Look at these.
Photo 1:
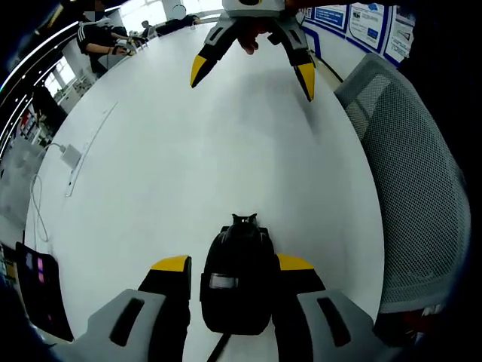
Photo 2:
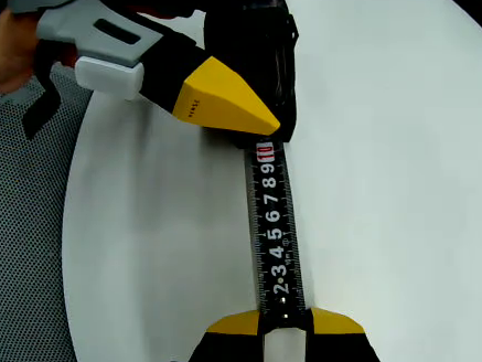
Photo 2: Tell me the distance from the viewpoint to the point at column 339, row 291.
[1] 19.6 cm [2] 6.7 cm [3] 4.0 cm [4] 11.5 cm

4

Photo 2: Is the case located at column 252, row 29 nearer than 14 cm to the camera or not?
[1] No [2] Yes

2

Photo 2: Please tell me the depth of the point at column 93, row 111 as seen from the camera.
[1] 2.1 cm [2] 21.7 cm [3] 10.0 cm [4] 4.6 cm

2

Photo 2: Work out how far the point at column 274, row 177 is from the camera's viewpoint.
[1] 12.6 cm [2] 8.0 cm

1

